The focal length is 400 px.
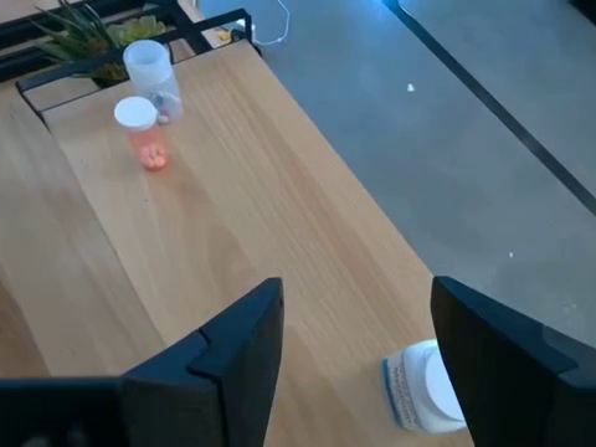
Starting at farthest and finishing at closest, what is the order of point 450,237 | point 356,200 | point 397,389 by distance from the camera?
1. point 450,237
2. point 356,200
3. point 397,389

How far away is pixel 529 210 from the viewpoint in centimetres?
155.3

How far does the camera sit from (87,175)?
0.329 m

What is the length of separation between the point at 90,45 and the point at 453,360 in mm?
524

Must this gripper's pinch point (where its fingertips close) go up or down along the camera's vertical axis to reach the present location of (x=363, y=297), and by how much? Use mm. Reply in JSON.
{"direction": "down", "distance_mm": 37}

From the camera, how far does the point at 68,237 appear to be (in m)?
0.461

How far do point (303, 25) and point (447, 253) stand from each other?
1.214m

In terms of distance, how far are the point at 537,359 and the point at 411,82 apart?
6.200 feet

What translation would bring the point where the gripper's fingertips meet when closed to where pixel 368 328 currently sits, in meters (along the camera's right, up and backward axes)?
(0.034, -0.058, -0.186)

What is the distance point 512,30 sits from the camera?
6.548 feet

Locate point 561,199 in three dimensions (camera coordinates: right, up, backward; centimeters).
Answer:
(109.7, 10.1, -159.1)

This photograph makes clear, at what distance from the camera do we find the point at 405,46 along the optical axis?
1864 millimetres

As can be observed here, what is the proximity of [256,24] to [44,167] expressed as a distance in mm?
1559

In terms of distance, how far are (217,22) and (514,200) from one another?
1.509m

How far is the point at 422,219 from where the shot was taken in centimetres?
148.7

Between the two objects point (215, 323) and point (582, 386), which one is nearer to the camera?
point (582, 386)

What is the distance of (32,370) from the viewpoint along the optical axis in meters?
0.402

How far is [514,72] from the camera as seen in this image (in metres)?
1.868

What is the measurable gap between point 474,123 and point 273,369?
1.857 meters

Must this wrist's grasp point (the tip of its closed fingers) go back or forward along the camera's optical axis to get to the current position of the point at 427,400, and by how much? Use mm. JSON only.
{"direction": "forward", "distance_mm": 97}

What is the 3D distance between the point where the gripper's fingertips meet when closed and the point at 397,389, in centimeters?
16.9

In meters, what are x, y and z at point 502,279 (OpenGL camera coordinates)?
(0.746, -0.206, -1.416)

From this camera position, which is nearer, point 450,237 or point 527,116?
point 450,237

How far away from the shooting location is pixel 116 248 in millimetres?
306

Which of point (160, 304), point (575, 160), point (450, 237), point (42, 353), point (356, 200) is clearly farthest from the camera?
point (575, 160)

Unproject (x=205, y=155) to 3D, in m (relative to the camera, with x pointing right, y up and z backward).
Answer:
(-0.078, 0.057, -0.348)

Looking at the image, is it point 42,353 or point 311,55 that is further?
point 311,55
